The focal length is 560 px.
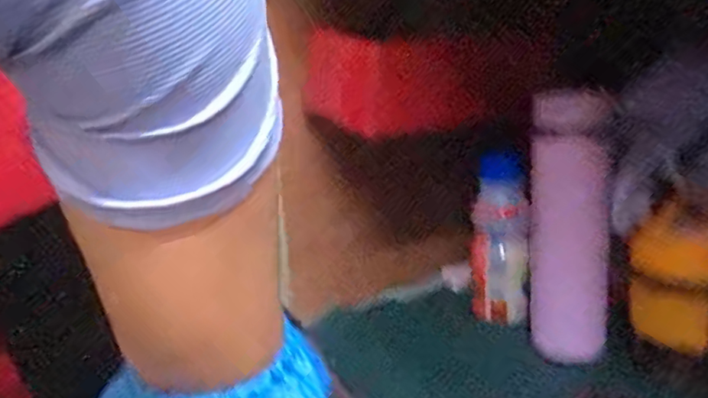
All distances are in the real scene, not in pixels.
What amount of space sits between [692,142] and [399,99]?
26.3 cm

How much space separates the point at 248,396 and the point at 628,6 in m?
0.29

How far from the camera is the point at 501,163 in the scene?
524mm

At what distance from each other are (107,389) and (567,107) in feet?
1.22

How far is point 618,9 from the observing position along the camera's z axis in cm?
33.1

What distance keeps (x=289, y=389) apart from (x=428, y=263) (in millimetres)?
473

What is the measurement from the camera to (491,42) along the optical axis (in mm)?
452

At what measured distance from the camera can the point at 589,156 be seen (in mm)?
456

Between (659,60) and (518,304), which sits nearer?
(659,60)

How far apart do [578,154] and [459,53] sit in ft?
0.43

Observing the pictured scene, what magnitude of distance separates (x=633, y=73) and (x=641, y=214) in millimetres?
134

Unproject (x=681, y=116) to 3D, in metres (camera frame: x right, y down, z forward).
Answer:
(0.229, -0.058, 0.391)

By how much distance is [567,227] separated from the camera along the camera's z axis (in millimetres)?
501

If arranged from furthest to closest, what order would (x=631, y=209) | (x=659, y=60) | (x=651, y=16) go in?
(x=631, y=209) > (x=659, y=60) > (x=651, y=16)

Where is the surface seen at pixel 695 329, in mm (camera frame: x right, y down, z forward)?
(248, 95, 406)

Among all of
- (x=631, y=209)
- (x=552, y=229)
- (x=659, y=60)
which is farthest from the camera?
(x=552, y=229)

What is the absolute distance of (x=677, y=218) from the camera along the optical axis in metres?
0.44

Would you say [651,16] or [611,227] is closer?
[651,16]

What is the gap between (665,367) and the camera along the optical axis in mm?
425

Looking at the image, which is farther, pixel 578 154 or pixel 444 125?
pixel 444 125

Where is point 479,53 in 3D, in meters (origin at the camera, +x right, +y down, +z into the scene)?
(0.106, -0.122, 0.469)

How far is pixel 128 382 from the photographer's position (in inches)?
9.96

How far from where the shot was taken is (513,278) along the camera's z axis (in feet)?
1.81
